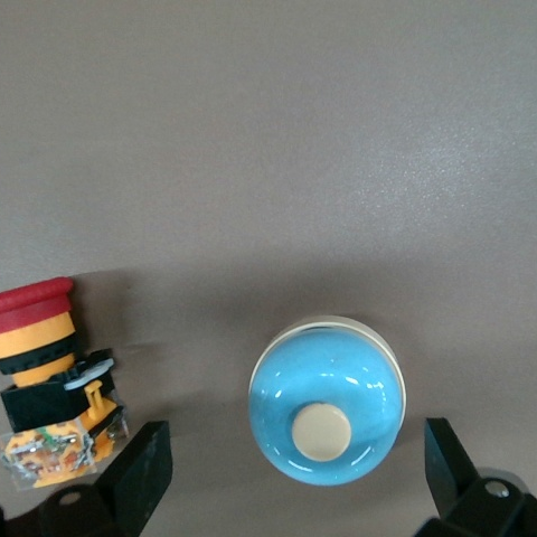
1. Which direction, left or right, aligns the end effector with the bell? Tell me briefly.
It's right for the bell.
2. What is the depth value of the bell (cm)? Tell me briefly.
14.6 cm, roughly.
